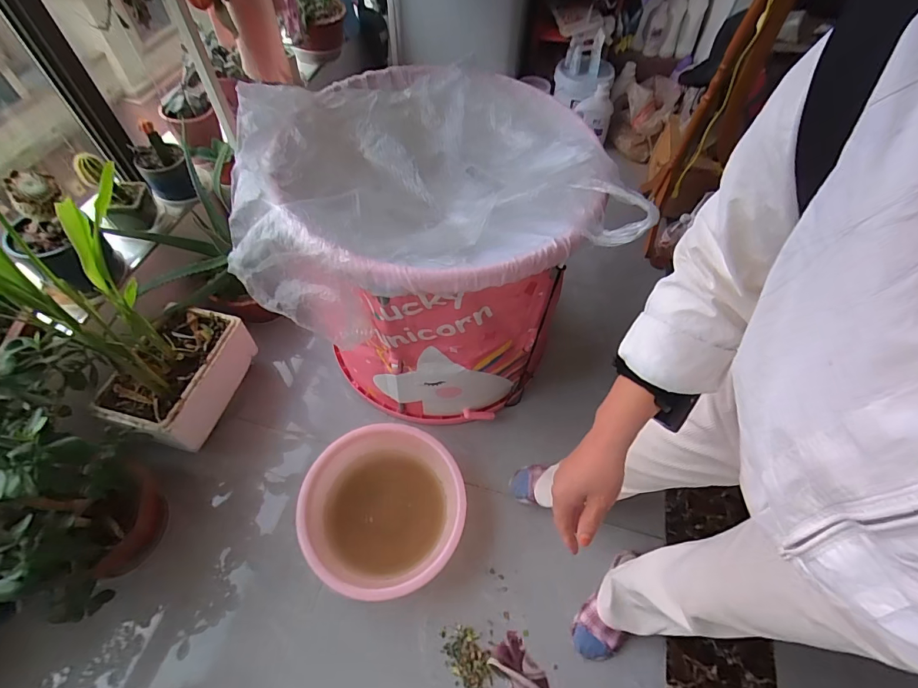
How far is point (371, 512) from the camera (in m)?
0.97
